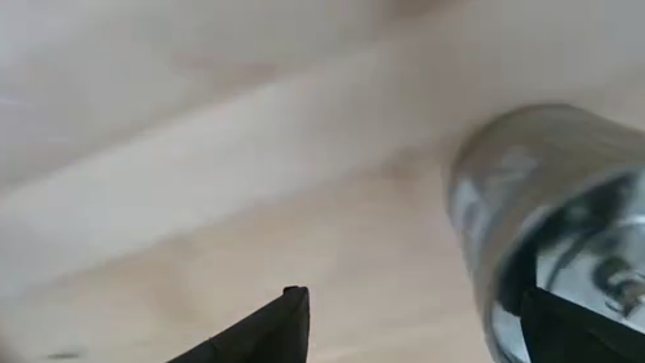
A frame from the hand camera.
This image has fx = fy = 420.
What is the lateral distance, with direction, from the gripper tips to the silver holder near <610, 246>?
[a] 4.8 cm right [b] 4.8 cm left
a
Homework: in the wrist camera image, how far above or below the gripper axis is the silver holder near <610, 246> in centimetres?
1.7 cm up
